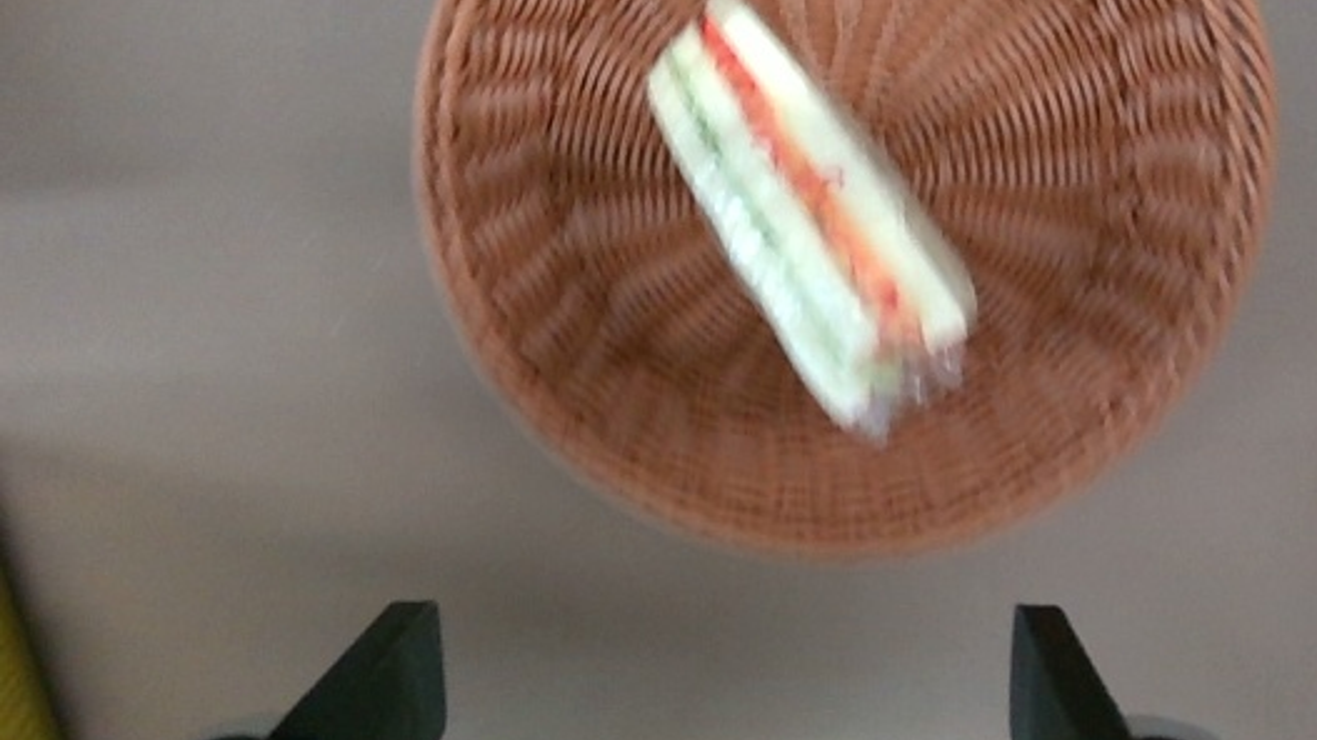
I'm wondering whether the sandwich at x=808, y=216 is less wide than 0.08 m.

yes

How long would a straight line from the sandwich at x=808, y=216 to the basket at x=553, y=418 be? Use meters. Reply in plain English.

~0.137 m

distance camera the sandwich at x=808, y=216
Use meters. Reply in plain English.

Close to 0.293 m.

